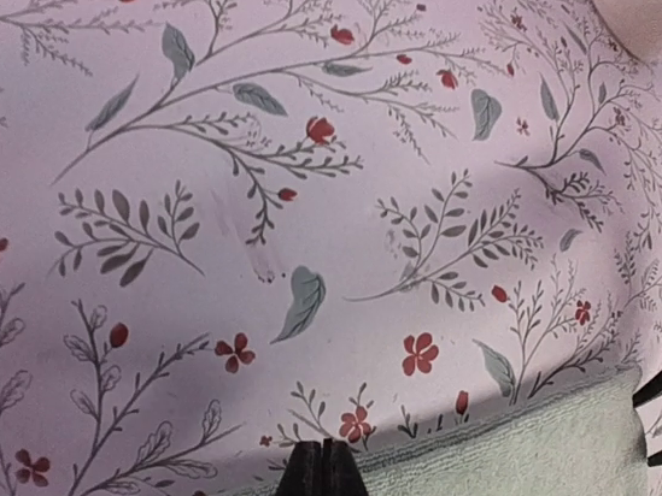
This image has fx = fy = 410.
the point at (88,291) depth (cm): 12
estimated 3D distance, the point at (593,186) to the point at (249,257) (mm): 202
